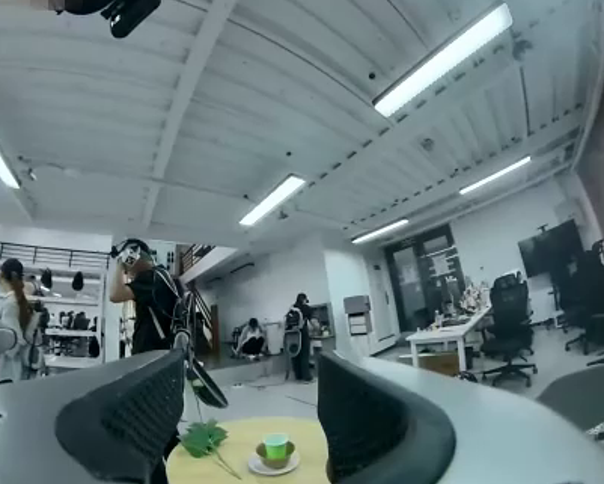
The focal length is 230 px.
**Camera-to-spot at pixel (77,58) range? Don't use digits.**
Three feet

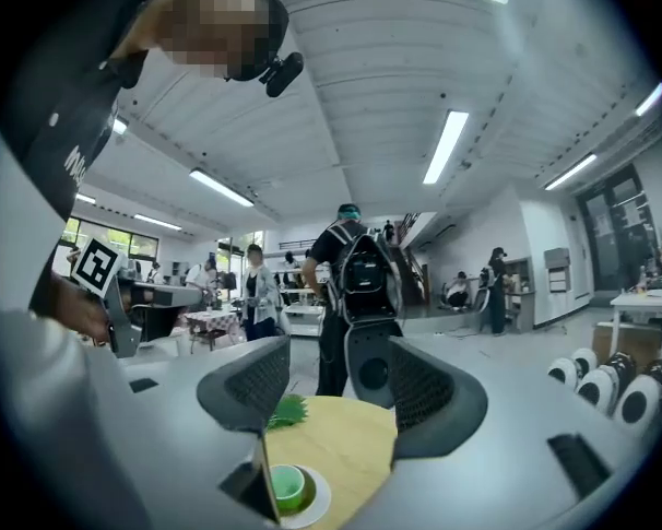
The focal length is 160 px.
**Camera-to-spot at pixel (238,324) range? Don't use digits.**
Eight feet

